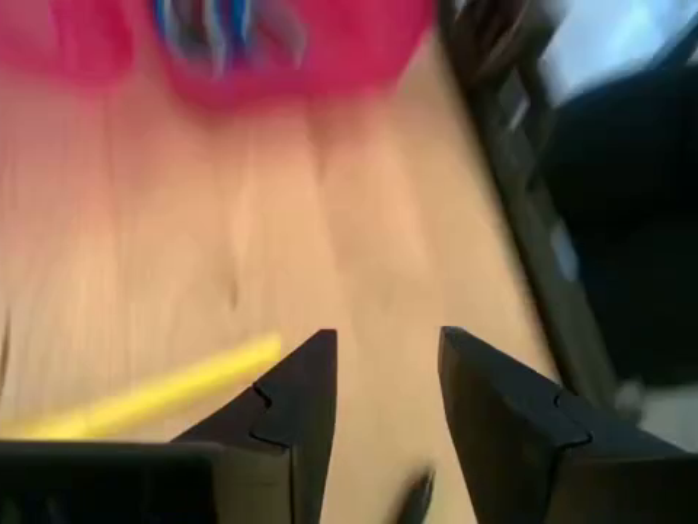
Between point x=236, y=355 and point x=489, y=246, the one that comes first in depth is point x=236, y=355.
From the look of it, point x=179, y=153 is 22.3 cm from the camera.
Between point x=236, y=415 and point x=323, y=150, the greater distance from the camera belongs to point x=323, y=150.
As the crow flies, point x=179, y=153 to point x=236, y=415 is 18.7 cm.
The estimated depth of point x=275, y=195 from the camera is 22.8 cm.
